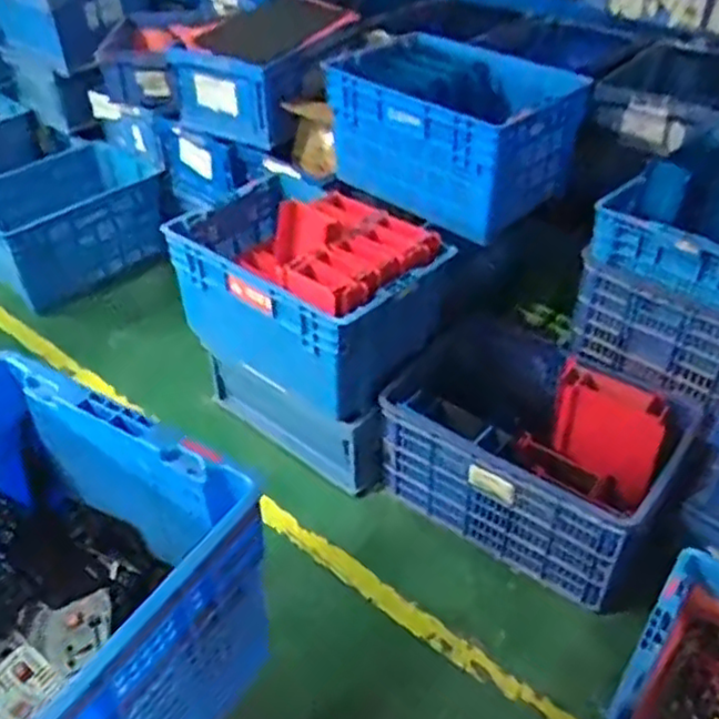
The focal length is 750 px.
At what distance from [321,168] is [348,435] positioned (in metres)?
0.842

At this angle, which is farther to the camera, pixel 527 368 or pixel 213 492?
pixel 527 368

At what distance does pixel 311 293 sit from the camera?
150.0 centimetres

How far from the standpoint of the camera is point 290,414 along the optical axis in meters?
1.822

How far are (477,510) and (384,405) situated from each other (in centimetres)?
30.8

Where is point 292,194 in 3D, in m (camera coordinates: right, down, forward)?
(-0.159, -0.389, 1.772)

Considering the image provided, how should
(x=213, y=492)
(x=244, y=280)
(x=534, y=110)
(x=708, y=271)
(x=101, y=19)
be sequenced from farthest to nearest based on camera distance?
(x=101, y=19)
(x=534, y=110)
(x=244, y=280)
(x=708, y=271)
(x=213, y=492)

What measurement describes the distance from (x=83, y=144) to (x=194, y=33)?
0.774 metres

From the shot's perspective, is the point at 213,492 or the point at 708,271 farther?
the point at 708,271

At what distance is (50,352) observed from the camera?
2.200 metres

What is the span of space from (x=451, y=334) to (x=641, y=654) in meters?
0.871

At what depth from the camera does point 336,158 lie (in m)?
2.048

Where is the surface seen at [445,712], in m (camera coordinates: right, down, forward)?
(0.170, 0.699, 1.484)

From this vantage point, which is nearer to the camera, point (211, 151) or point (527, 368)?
point (527, 368)

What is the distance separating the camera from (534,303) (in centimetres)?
196.3

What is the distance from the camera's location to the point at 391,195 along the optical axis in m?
1.929

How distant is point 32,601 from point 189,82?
1647 mm

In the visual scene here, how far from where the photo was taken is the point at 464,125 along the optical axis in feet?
5.143

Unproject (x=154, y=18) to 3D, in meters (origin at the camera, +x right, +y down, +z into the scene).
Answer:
(-0.638, -1.063, 2.336)

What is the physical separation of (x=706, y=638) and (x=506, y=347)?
0.824 metres

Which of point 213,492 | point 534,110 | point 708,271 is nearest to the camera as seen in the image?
point 213,492

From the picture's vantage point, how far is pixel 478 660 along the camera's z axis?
1.506 metres

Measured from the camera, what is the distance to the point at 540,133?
179.5 centimetres
